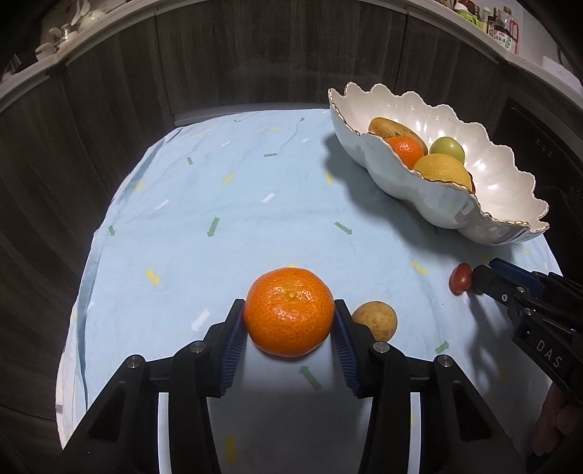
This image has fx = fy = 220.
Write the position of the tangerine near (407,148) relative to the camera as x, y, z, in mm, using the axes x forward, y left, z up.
(170, -109, 91)
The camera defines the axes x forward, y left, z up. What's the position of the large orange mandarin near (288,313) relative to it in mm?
(91, 0, -27)
